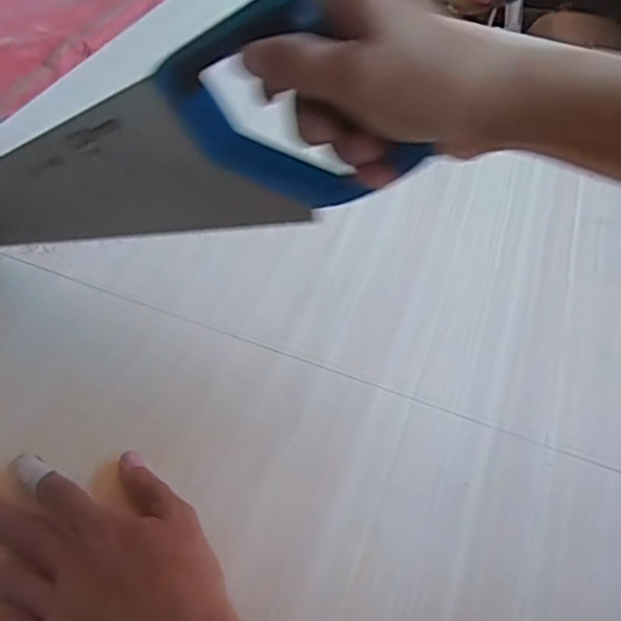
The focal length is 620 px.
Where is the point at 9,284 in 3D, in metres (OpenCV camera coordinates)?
(-0.277, -0.024, 0.563)

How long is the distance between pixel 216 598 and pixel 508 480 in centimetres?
24.2

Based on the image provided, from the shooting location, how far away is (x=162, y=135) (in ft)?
1.37

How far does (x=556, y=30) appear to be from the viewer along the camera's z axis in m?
1.45

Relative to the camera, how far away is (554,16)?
1.45 meters

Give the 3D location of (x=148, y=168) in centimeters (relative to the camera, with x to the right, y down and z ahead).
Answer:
(-11.7, -10.2, 44.4)

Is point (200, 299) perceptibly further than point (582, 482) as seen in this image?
Yes

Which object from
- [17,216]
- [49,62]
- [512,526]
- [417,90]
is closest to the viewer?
[417,90]

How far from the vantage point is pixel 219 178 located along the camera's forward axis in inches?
16.76

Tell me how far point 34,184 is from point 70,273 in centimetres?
11.1

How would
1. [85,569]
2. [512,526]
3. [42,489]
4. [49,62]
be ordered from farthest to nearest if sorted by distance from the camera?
1. [49,62]
2. [512,526]
3. [42,489]
4. [85,569]

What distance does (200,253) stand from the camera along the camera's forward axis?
0.57 meters

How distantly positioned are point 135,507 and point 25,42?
2255 millimetres

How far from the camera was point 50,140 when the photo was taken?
452 millimetres

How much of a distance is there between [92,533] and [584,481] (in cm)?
36.2

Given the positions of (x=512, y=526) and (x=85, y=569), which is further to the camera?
(x=512, y=526)

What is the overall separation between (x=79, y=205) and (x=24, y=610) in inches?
11.50

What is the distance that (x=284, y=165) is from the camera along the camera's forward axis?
0.40m

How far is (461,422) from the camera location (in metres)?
0.51

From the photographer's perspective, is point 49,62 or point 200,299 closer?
point 200,299

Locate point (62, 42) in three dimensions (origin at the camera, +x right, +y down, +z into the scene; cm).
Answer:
(-89.7, -96.7, 221.3)

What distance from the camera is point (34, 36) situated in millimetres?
2206

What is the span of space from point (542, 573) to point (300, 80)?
1.219 feet
